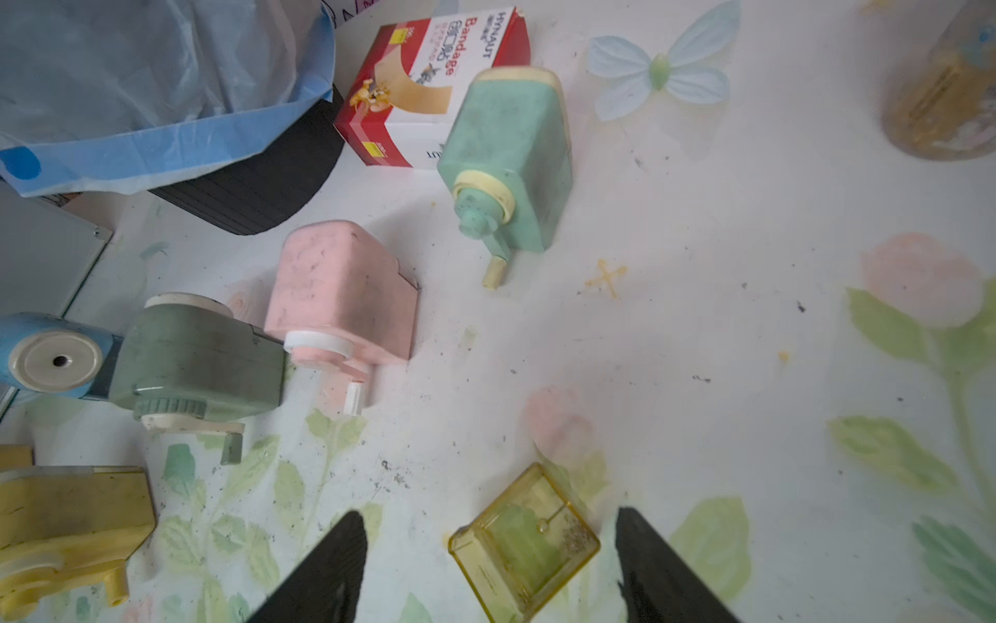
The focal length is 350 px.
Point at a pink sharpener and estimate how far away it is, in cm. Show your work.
Pixel: (344, 299)
Edges: (291, 358), (392, 254)
Size in pixels = √((392 − 291)² + (358 − 254)²) = 145 px
Real size ≈ 7.9 cm
Distance = focal length × real size / size in pixels = 350 × 7.9 / 145 = 19.1 cm
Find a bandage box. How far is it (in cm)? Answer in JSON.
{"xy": [427, 57], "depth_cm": 26.5}
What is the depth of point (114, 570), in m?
0.24
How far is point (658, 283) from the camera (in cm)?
20.4
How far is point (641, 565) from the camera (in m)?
0.08
